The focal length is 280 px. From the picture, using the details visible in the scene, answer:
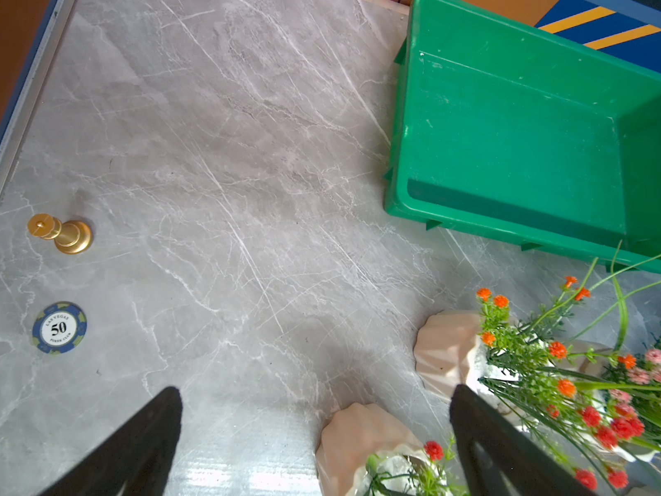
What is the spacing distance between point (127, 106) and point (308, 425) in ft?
1.155

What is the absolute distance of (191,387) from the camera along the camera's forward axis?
24.9cm

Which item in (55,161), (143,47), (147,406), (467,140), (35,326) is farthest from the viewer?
(467,140)

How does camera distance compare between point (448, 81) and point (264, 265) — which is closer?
point (264, 265)

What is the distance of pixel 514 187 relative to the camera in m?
0.366

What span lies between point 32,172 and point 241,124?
19.9 centimetres

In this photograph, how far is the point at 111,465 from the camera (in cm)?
6.0

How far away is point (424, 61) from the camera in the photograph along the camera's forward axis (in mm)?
368

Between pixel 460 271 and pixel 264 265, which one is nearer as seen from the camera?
pixel 264 265

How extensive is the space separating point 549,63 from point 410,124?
23.9 cm

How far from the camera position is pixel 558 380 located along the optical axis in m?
0.158

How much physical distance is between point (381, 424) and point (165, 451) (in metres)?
0.197

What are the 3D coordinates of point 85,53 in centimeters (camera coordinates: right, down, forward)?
(-25.6, -19.0, 27.6)

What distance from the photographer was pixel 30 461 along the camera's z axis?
0.703ft

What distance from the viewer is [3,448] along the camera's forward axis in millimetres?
212

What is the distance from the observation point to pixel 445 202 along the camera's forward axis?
1.116 ft

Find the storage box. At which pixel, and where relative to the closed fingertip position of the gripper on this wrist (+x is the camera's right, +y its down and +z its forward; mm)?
(531, 141), offset (274, -183, 289)

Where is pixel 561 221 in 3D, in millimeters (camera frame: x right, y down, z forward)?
(298, -32, 372)
